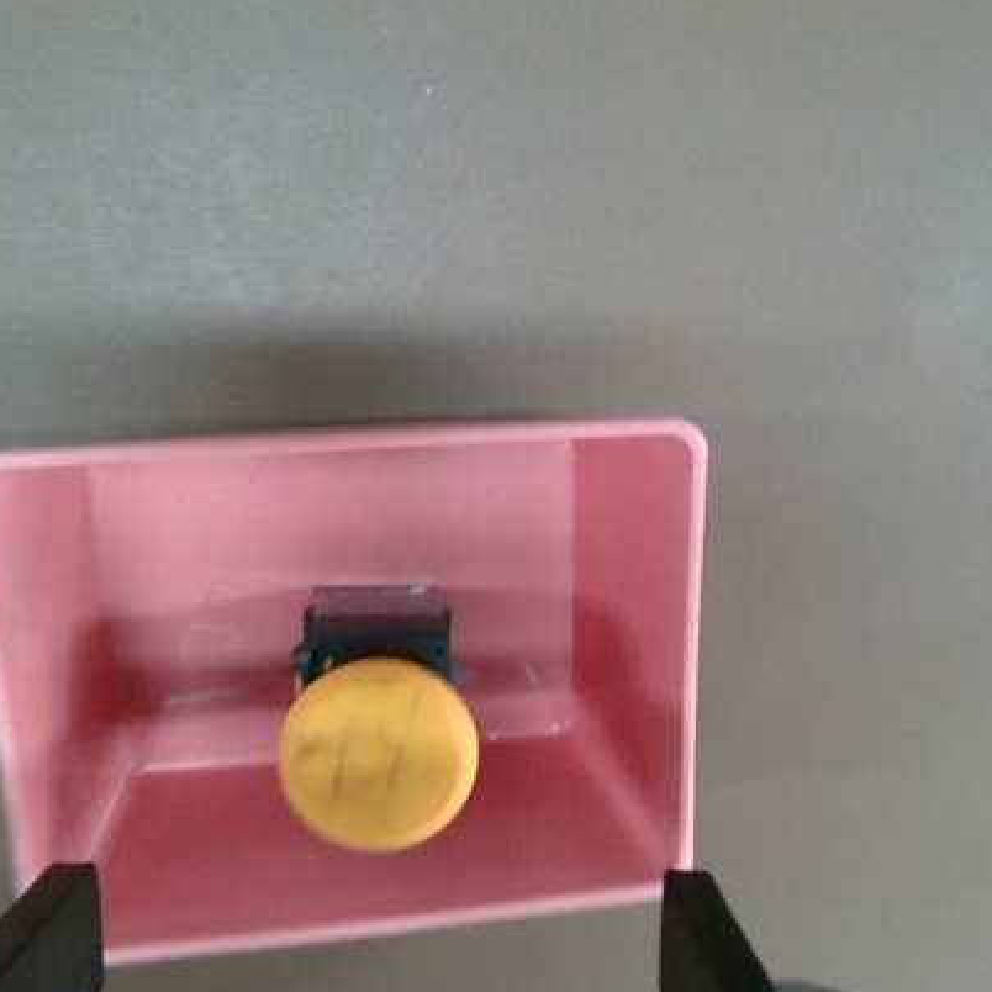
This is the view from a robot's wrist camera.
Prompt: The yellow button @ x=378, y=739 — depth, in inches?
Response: 7.2in

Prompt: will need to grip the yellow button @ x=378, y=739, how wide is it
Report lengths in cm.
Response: 3.8cm

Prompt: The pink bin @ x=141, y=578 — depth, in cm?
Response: 24.9cm

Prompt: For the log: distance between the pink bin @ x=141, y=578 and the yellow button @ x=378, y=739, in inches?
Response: 3.9in

